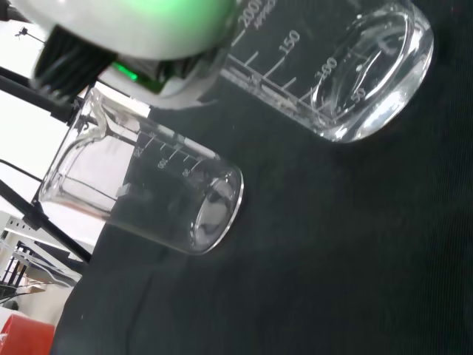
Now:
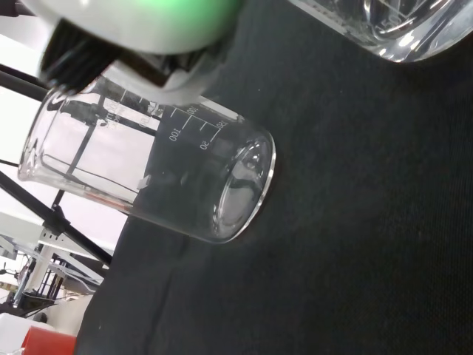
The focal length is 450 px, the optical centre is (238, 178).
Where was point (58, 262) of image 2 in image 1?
[21, 249]
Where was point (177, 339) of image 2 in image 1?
[155, 331]
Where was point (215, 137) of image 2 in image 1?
[195, 168]
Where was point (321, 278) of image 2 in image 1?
[270, 290]
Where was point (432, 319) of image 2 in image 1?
[336, 323]
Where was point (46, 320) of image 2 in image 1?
[17, 308]
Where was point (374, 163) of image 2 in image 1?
[312, 209]
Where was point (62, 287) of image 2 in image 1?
[24, 275]
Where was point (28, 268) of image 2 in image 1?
out of view
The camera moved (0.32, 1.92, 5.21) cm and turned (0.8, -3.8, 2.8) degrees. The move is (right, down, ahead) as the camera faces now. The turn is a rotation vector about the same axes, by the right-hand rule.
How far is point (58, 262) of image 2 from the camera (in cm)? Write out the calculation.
Same point in image 1: (21, 249)
Lens distortion: small
With the camera's turn undone = (21, 249) rotated by (-0.8, 3.8, -2.8) degrees = (60, 263)
Disparity in x = 60 - 58 = 2 px, too small to triangulate
Depth by eye: about 283.0 cm
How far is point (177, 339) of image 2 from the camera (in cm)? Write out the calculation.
Same point in image 1: (155, 331)
Lens distortion: small
With the camera's turn undone = (155, 331) rotated by (-0.8, 3.8, -2.8) degrees = (193, 340)
Disparity in x = 193 - 177 = 16 px
Pixels from centre = 193 - 238 = -45 px
Depth = (focal length * move right - pixels from centre * move ahead) / disparity = (450 * 0.32 - (-45) * 5.21) / 16 = (144 - (-234.45)) / 16 = 378.45 / 16 = 23.7 cm
